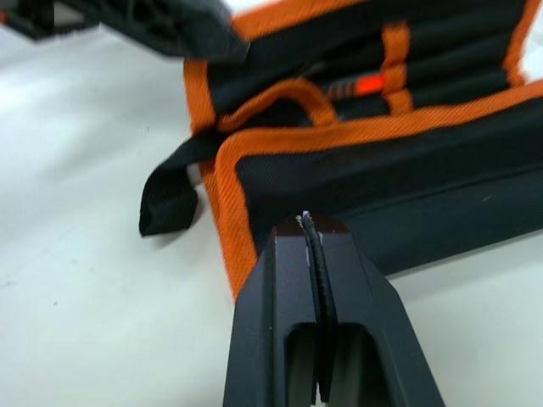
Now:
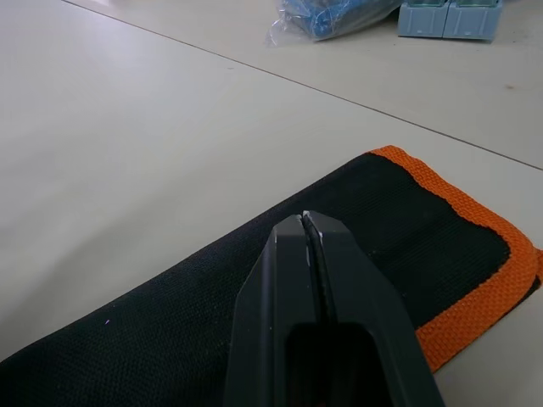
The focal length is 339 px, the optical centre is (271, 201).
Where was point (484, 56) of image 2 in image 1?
out of view
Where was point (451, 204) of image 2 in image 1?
out of view
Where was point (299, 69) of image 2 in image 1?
out of view
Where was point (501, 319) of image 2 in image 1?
out of view
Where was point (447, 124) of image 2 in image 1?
out of view
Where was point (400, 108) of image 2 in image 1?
out of view
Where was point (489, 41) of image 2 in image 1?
out of view
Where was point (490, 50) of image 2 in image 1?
out of view
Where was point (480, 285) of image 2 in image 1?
out of view
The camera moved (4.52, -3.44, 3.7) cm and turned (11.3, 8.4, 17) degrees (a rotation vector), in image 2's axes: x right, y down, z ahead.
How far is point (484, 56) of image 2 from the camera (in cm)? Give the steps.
Match in image 1: out of view, so can't triangulate
Depth: about 22.1 cm
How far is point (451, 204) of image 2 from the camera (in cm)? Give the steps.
Match in image 1: out of view, so can't triangulate
Depth: about 12.5 cm
